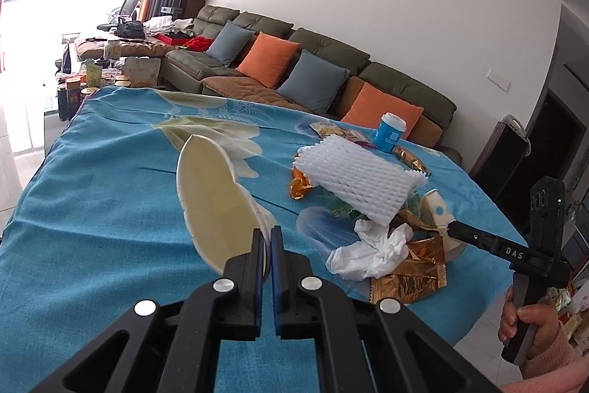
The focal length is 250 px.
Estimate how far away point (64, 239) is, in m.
0.143
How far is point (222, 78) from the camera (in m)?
1.686
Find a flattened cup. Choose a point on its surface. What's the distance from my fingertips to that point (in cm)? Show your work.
Where the fingertips would meet: at (265, 236), depth ≈ 13.1 cm
Flattened cup: at (213, 201), depth ≈ 13.9 cm
Forward = object depth − fingertip depth = 13.9 − 13.1 = 0.8 cm
Right of the fingertips ≈ -2.9 cm
Down from the fingertips ≈ -1.8 cm
Distance = √(forward² + right² + down²) = √(0.8² + (-2.9)² + (-1.8)²) = 3.5 cm
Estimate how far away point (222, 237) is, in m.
0.136
